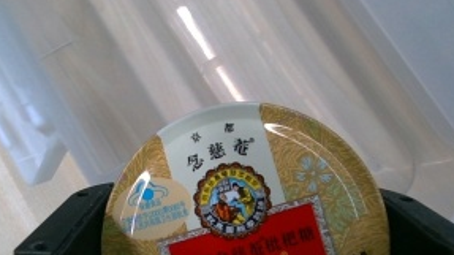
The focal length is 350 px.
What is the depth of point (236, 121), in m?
0.08
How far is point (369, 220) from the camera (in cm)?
7.9
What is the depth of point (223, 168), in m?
0.08
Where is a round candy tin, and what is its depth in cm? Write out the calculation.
Position in the image: (244, 246)
Edge pixels: (105, 235), (388, 235)
Size in the image = 388 - 105 = 283 px
Actual size ≈ 6.6 cm
Distance from the camera = focal length · actual size / size in the image = 350 · 6.6 / 283 = 8.2 cm
